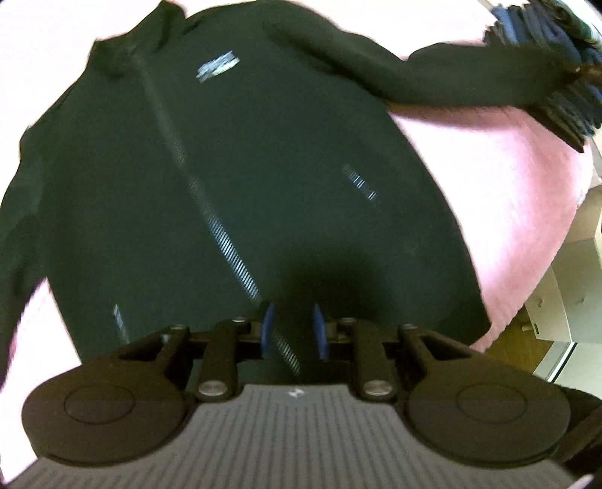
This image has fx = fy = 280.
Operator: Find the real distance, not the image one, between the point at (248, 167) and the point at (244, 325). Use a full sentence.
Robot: In the real scene, the point at (248, 167) and the point at (244, 325) are separated by 19.1 centimetres, point to point.
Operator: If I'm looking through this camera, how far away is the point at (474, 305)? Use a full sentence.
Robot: The point at (474, 305) sits 26.3 centimetres from the camera.
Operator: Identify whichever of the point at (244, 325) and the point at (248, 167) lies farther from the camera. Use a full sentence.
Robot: Of the point at (244, 325) and the point at (248, 167), the one farther from the camera is the point at (248, 167).
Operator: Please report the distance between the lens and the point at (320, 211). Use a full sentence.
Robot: From where the picture was taken, the point at (320, 211) is about 26.0 centimetres away.
